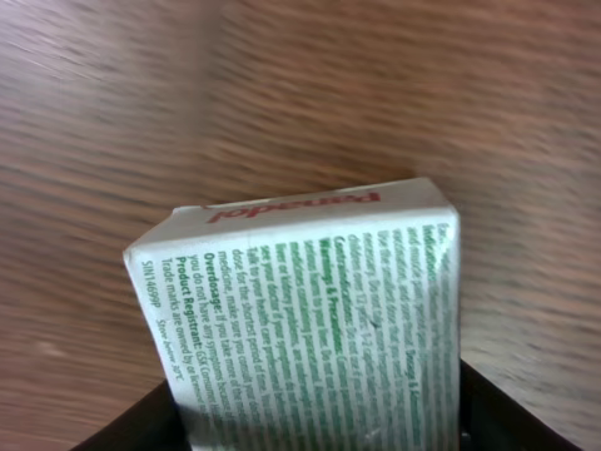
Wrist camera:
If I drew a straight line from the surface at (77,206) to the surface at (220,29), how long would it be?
0.050 m
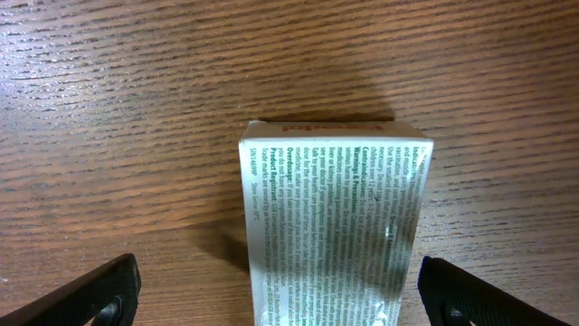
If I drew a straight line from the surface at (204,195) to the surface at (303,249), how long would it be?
0.044 m
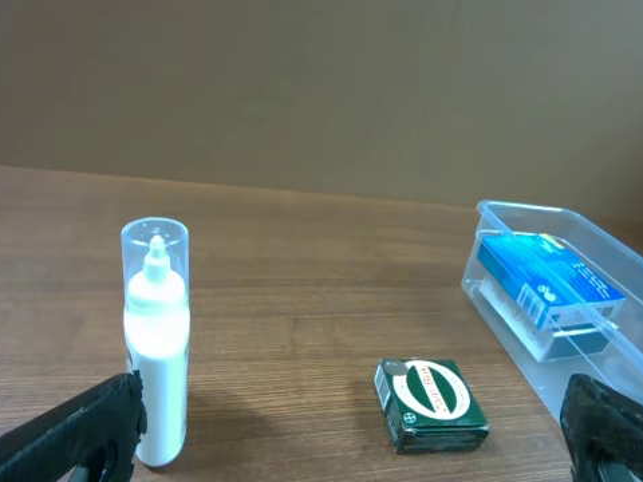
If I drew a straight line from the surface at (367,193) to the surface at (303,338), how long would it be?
0.333 m
